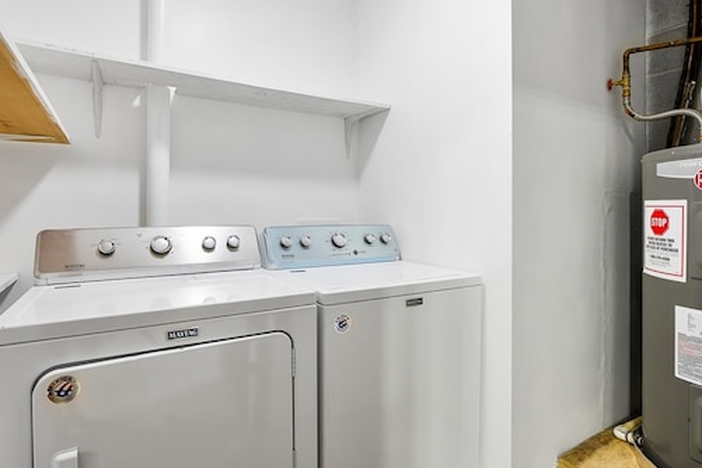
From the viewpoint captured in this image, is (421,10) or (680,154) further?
(421,10)

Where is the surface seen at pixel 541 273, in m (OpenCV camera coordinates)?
(0.70, 0.15, 1.48)

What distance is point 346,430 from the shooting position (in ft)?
4.10

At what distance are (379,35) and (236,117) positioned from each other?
86 centimetres

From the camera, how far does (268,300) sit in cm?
113

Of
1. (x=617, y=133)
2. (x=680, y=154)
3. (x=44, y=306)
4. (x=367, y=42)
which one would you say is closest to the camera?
(x=44, y=306)

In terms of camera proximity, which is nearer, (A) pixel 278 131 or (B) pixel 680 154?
(B) pixel 680 154

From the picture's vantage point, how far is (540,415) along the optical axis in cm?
150

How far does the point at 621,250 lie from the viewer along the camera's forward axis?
176 cm

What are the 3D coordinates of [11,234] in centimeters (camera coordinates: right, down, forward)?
(-125, 0, 150)

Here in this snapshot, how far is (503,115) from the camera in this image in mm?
1392

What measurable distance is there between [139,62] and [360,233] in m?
1.11

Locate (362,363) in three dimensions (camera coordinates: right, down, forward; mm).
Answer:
(36, 400, 1263)

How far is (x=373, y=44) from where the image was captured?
2.10m

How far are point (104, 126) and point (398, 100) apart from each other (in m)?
1.29

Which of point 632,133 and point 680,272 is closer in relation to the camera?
point 680,272

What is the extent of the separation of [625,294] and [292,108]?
1.78 metres

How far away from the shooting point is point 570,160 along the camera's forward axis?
1560mm

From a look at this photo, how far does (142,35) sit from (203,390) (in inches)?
59.0

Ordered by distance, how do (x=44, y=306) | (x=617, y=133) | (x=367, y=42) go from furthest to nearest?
1. (x=367, y=42)
2. (x=617, y=133)
3. (x=44, y=306)

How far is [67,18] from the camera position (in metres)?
1.56

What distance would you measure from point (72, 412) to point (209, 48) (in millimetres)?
1562

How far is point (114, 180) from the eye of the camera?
167cm
